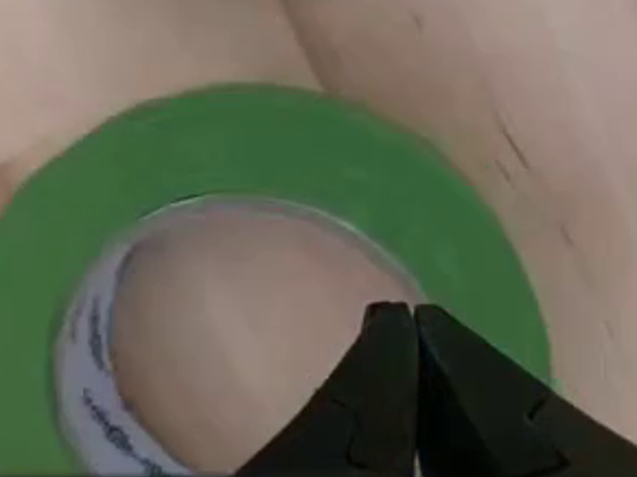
the green tape roll located at <248, 303> depth from viewpoint ... 164 mm
the spot at <22, 99> camera range ... 158 mm
the spot at <272, 261>/the spot at <134, 132> farther from lens ... the spot at <272, 261>
the spot at <594, 313> or the spot at <491, 322> farther away ... the spot at <594, 313>
the spot at <401, 5> distance from viewpoint ... 145 mm
